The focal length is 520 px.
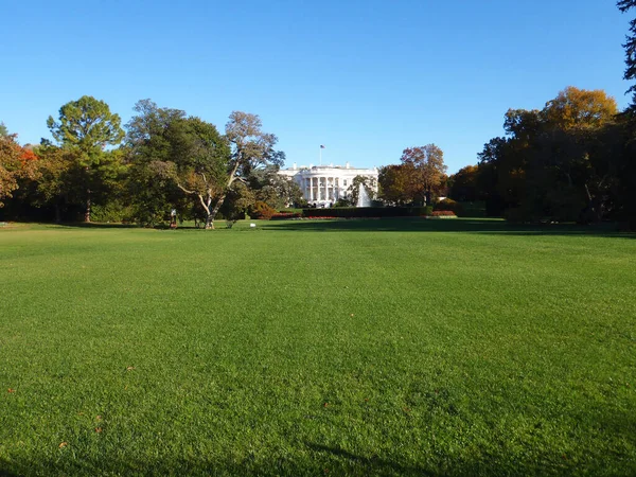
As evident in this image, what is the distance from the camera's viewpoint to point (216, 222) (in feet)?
200

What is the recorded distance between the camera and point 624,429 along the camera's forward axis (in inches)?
157

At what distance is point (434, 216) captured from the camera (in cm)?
6762

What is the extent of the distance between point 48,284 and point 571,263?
13.1 metres

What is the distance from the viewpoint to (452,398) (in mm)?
4688

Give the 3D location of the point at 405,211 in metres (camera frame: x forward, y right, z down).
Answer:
(68.94, 11.58, -3.58)

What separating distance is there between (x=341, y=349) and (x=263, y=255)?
1176 centimetres

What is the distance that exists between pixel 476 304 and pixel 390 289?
203cm

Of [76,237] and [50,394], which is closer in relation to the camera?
[50,394]

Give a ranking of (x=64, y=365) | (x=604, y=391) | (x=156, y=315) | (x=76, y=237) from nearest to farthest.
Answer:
(x=604, y=391) < (x=64, y=365) < (x=156, y=315) < (x=76, y=237)

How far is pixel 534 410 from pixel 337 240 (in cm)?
2118

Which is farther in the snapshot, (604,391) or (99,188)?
(99,188)

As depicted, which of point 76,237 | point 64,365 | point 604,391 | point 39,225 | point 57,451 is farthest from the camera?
point 39,225

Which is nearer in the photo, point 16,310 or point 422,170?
point 16,310

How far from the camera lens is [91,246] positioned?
74.6ft

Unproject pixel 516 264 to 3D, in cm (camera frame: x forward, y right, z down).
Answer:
(1406, 537, 70)

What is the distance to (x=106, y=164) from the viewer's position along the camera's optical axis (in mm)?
52812

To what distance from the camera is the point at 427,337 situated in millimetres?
6762

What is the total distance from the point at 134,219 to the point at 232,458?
156ft

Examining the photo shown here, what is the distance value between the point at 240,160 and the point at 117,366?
37.0 meters

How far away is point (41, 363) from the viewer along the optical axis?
5.85m

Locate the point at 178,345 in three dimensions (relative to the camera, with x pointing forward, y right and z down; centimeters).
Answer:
(655, -175, 134)

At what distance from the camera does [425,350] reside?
6.18 meters
